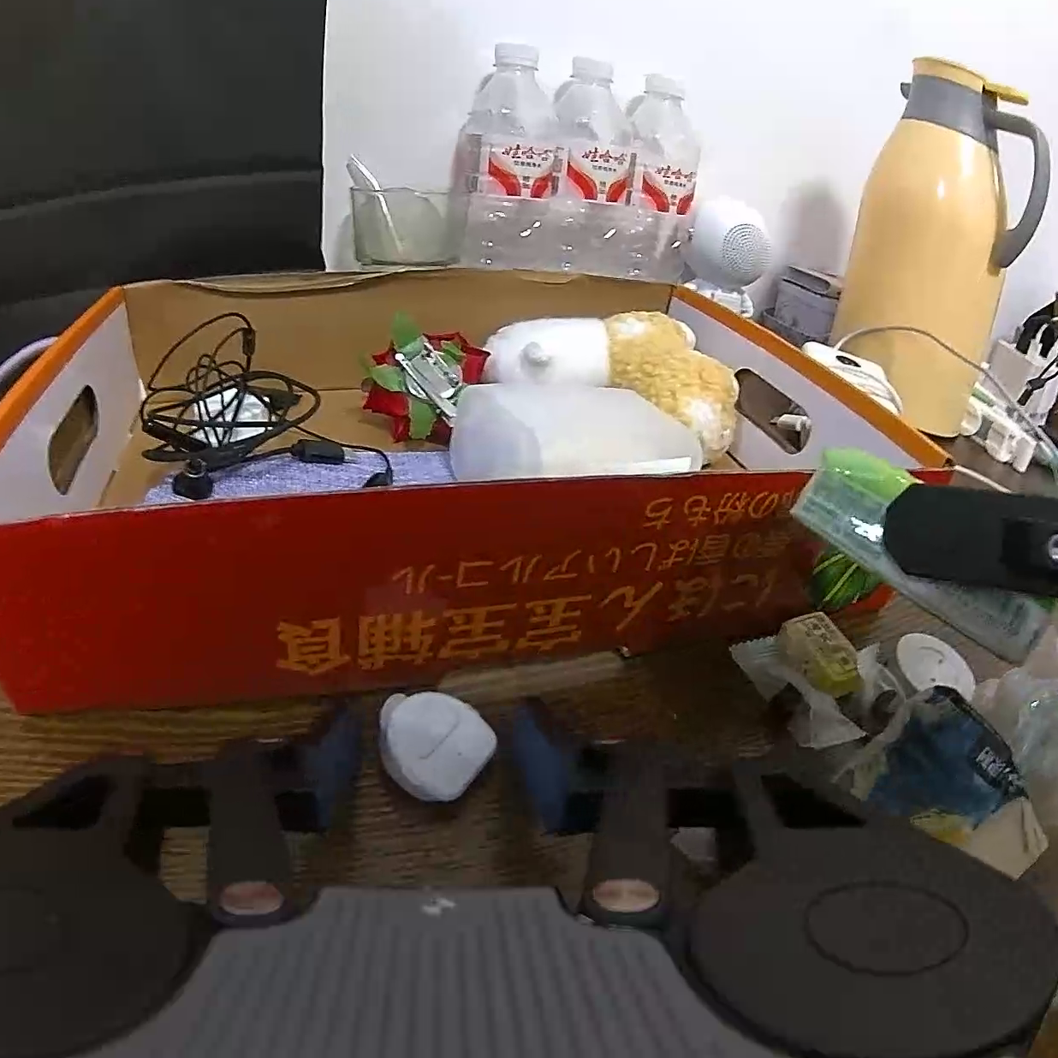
[request] Determine the physical width of the small grey case. In centimetres, please.
[reply] 3.0 cm
[request] How distant is the small grey case near (436, 748) from the red box near (289, 597)? In centimetres, please.
[reply] 5.1 cm
